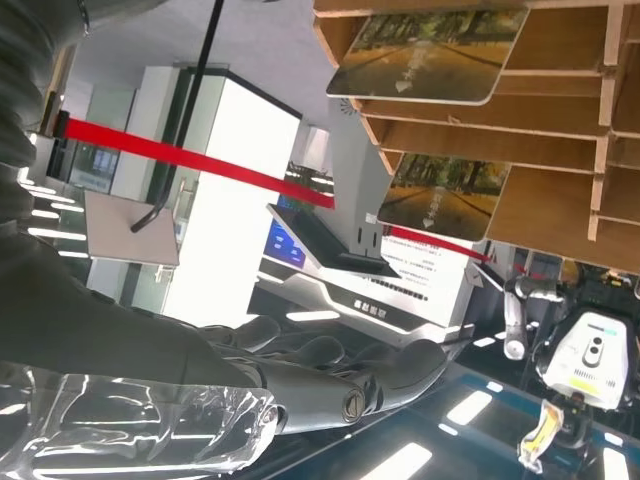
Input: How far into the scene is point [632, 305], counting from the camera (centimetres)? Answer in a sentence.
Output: In this image, the depth of point [632, 305] is roughly 168.1 centimetres.
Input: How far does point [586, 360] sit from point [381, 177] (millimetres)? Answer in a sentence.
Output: A straight line from point [381, 177] to point [586, 360] would be 1147 millimetres long.
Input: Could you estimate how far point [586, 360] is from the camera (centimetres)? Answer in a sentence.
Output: Relative to the camera, point [586, 360] sits at a depth of 170.1 centimetres.
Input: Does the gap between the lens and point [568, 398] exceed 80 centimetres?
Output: yes
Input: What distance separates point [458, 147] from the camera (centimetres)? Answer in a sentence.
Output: In camera coordinates, point [458, 147] has a depth of 19.2 centimetres.
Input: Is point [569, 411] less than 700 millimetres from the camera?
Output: no
